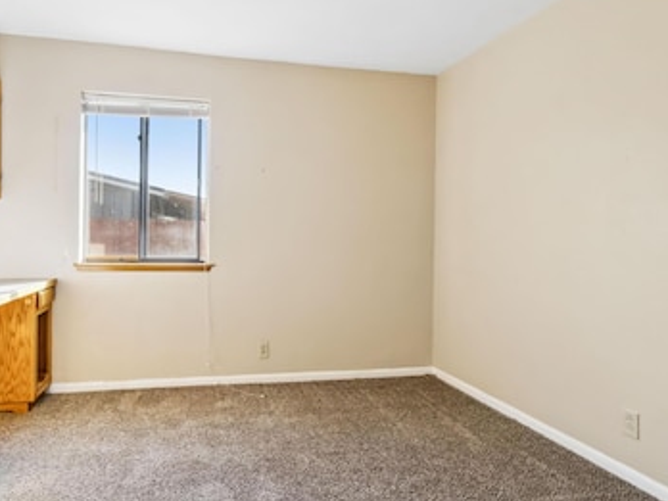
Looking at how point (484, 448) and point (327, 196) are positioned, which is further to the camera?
point (327, 196)

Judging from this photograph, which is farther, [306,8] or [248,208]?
[248,208]

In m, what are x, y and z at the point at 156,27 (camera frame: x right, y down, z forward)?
(-1.08, -1.33, 2.59)

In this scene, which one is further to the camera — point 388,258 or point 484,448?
point 388,258

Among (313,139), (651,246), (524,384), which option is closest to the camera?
(651,246)

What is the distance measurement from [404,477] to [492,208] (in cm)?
170

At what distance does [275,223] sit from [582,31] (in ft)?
6.63

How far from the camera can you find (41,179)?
2.72m

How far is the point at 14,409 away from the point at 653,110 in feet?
11.4

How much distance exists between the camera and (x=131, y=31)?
8.64 feet

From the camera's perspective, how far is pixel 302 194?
10.8ft

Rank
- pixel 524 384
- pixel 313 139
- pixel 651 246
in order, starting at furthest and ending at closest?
pixel 313 139
pixel 524 384
pixel 651 246

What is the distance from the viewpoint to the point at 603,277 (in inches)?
92.1

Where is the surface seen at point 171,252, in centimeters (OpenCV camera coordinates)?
(-117, 1, 314)

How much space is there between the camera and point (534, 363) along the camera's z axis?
2.74m

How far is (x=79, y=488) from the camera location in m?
1.80

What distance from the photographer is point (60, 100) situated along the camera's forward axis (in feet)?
8.94

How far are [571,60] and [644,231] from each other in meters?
0.93

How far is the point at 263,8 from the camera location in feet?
8.01

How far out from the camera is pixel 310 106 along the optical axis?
3284mm

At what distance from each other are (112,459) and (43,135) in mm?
2009

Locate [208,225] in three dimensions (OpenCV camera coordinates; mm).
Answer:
(-889, -177, 3082)

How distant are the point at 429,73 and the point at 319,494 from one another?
2923 millimetres
